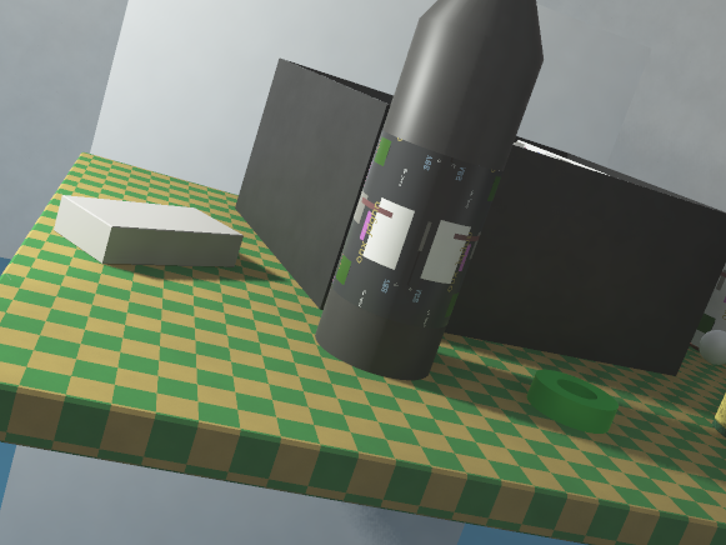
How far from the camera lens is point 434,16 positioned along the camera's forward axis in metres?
0.54

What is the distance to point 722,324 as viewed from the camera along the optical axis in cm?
99.4

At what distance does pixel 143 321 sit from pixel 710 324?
28.53 inches

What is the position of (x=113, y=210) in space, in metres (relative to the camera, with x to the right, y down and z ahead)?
(-0.190, -0.047, 0.648)

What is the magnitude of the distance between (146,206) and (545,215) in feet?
1.10

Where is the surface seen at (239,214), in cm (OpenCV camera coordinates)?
(-13.4, -6.3, 91.7)

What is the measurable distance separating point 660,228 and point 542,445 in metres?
0.32

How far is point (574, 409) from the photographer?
0.60m

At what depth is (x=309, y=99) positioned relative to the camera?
79.4cm

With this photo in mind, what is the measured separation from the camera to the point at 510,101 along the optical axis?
0.54m

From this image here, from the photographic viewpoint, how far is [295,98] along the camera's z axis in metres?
0.83

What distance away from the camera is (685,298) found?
82.0cm

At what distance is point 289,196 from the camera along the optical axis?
791 mm

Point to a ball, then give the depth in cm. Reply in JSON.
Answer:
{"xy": [717, 346], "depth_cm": 94.7}
